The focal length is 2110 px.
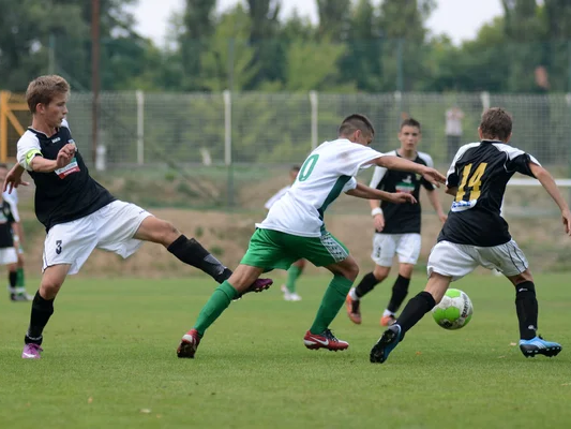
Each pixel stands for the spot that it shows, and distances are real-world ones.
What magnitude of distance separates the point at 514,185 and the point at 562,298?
2009cm

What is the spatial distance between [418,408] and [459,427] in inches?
40.7

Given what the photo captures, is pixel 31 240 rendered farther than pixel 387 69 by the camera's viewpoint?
No

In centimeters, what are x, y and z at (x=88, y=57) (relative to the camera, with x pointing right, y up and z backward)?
(-664, 529, -7120)

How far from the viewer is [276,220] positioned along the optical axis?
1650cm

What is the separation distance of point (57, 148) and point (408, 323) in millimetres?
3023

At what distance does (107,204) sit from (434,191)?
867cm

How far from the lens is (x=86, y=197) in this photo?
54.1ft

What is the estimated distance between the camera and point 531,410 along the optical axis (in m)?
11.6

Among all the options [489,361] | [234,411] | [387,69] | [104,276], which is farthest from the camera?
[387,69]

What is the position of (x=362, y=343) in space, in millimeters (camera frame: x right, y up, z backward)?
(702, -1176, -19249)

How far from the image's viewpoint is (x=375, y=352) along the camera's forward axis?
15.6m

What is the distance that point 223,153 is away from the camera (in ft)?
197

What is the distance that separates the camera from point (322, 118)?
58.6 meters

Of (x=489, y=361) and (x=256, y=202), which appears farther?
(x=256, y=202)

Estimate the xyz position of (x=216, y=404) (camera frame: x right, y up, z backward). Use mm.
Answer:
(-387, -1073, -11923)

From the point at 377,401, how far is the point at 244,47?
59880 millimetres

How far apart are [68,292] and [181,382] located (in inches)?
969

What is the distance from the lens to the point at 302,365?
15.7m

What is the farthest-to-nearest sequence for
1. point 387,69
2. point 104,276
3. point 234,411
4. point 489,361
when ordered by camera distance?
point 387,69 > point 104,276 > point 489,361 > point 234,411

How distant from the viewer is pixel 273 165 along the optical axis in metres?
59.8

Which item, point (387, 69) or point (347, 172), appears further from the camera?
point (387, 69)

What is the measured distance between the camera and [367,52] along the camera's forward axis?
6937 cm
